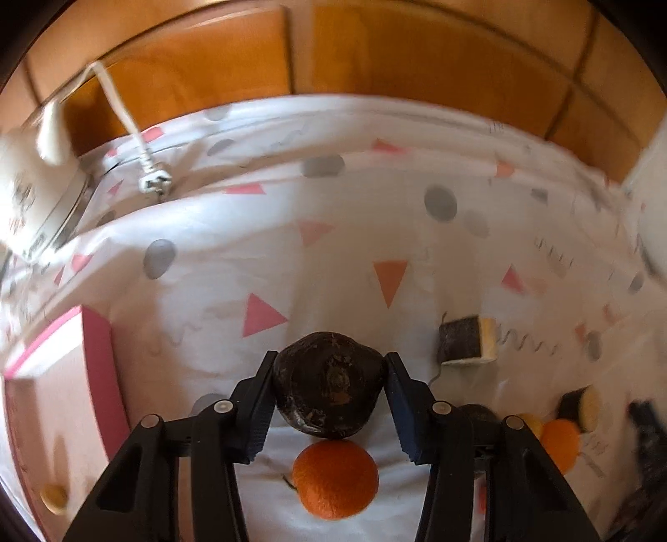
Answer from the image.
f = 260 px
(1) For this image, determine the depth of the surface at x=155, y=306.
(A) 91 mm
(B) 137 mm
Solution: B
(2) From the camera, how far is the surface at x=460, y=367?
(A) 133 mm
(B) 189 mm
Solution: A
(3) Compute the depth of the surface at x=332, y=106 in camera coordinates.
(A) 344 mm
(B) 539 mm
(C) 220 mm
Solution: C
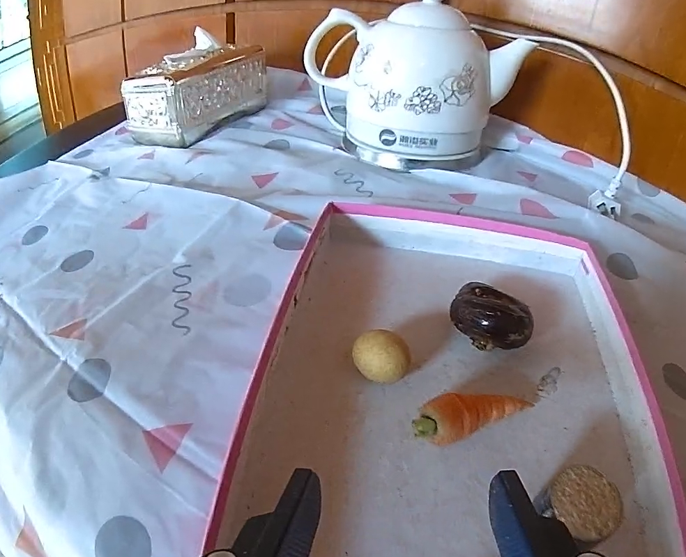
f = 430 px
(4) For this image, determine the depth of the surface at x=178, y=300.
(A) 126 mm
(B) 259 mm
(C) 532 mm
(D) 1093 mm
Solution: B
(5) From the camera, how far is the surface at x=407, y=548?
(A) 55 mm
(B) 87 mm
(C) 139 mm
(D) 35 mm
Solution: C
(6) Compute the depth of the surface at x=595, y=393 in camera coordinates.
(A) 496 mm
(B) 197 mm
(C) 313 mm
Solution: B
